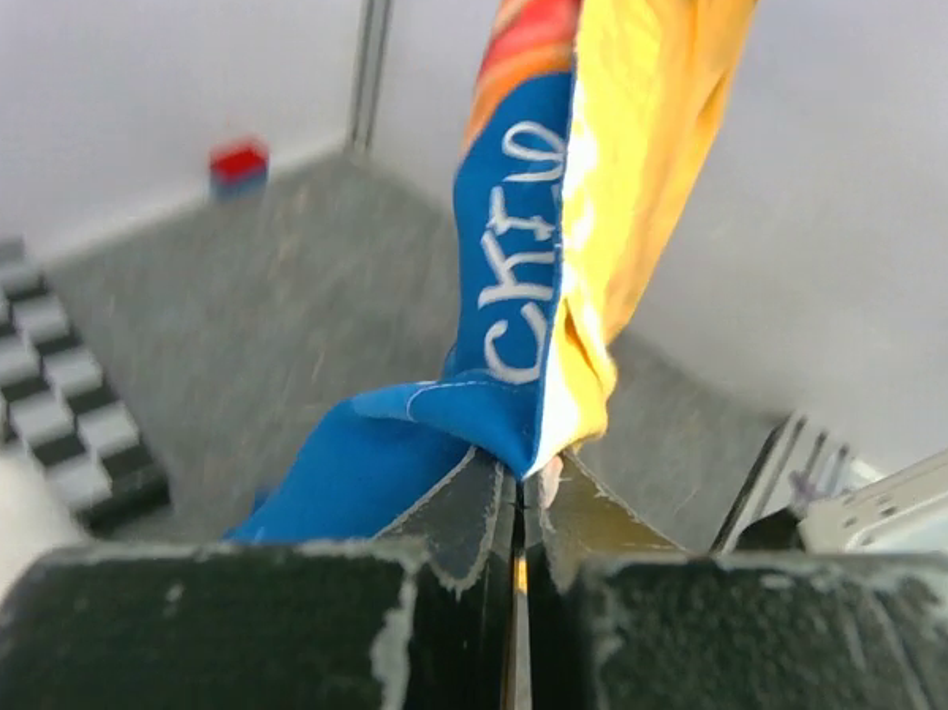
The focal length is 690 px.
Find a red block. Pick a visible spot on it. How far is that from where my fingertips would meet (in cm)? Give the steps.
Where the fingertips would meet: at (522, 418), depth ≈ 14.9 cm
Red block: at (238, 160), depth ≈ 85.3 cm
Ahead = object depth − fingertip depth = 85.3 − 14.9 = 70.4 cm
Right of the fingertips ≈ -36.6 cm
Down from the fingertips ≈ -23.4 cm
Total distance = √(ahead² + right² + down²) = √(70.4² + (-36.6)² + (-23.4)²) = 82.7 cm
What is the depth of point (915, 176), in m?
0.655
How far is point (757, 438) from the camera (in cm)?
81.2
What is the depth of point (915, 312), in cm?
71.6
